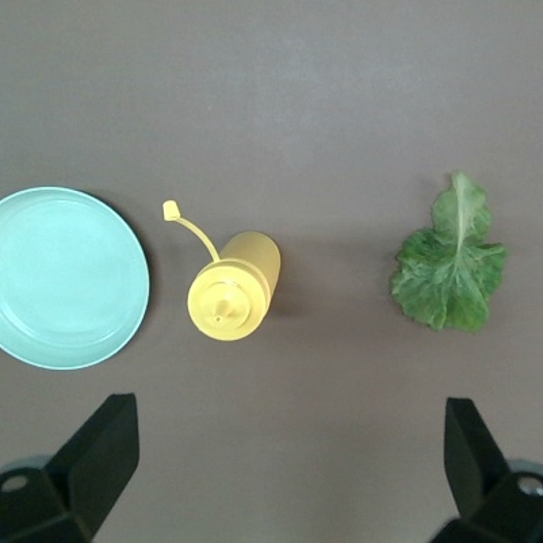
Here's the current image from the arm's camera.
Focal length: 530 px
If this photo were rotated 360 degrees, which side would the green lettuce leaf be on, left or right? right
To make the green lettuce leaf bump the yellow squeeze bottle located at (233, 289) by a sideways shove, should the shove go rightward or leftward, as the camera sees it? leftward
